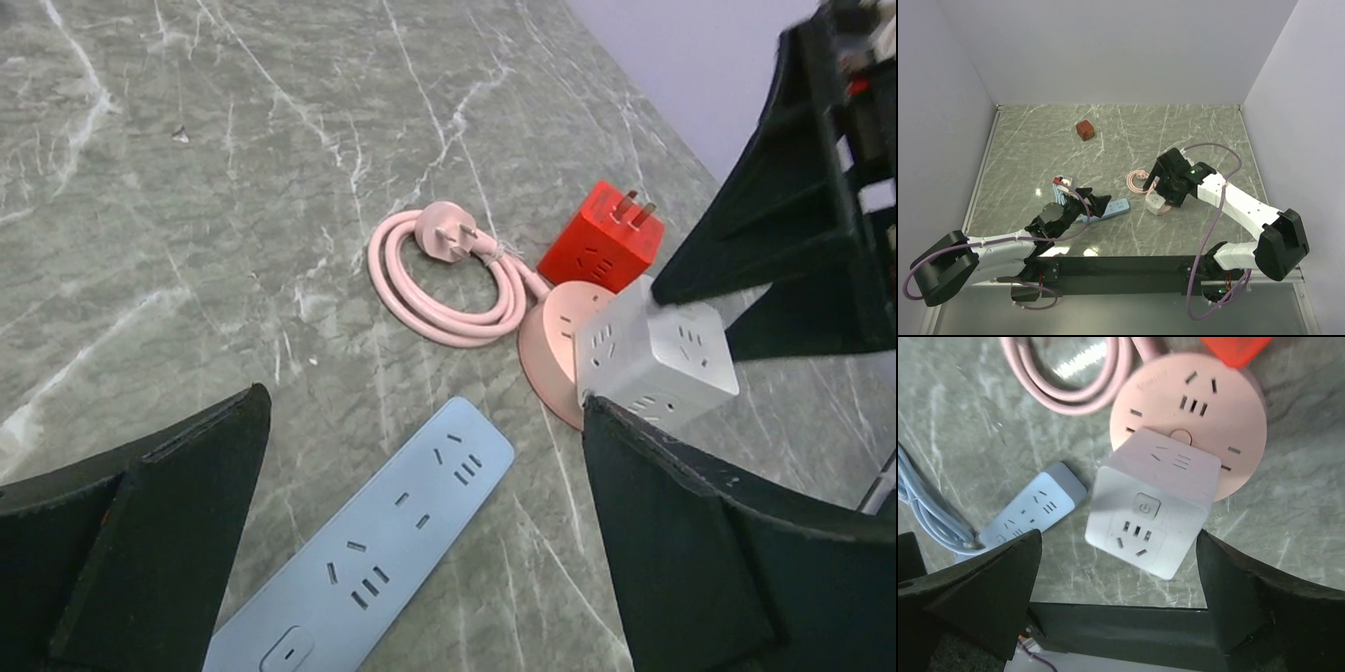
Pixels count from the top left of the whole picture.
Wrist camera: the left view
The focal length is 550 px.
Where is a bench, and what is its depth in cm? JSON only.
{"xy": [170, 212], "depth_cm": 28.5}
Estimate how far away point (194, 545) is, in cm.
10.7
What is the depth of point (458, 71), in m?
0.509
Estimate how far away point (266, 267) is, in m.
0.294
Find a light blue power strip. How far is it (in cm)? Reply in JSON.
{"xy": [375, 549], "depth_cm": 21.4}
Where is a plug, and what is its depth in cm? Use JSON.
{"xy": [599, 239], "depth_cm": 36.1}
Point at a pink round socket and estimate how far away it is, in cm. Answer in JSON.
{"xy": [553, 342], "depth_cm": 32.2}
